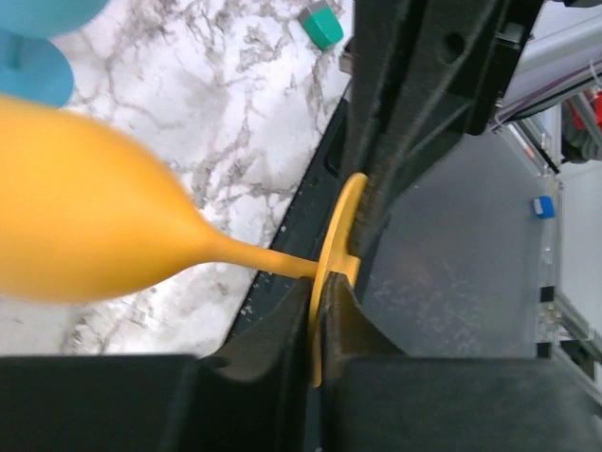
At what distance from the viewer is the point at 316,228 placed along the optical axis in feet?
1.441

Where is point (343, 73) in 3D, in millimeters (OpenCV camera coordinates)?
(56, -197, 530)

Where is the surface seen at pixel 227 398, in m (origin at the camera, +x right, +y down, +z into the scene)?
(-0.007, 0.017, 0.041)

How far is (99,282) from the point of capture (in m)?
0.147

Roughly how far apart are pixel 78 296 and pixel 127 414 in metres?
0.134

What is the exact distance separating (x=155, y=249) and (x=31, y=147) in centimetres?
4.8

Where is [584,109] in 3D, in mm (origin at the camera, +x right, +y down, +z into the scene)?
(836, -343, 1134)

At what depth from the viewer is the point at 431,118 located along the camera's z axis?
158mm

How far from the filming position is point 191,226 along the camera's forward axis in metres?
0.153

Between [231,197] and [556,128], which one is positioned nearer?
[231,197]

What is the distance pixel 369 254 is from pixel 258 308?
15.5 centimetres

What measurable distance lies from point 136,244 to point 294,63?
1.282 ft

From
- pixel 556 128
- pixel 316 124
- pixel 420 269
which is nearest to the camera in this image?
pixel 316 124

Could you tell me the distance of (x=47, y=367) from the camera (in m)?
0.035

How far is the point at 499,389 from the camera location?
3.0cm

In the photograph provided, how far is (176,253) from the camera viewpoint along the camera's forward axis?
0.151 metres

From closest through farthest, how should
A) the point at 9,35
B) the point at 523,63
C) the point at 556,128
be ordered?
the point at 9,35 < the point at 523,63 < the point at 556,128

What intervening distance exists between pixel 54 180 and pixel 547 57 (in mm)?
431

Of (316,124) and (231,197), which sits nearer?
(231,197)

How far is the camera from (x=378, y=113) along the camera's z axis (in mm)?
144

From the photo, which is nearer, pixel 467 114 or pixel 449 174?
pixel 467 114

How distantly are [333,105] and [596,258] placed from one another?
233.9cm

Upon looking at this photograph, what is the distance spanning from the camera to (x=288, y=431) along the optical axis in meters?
0.062
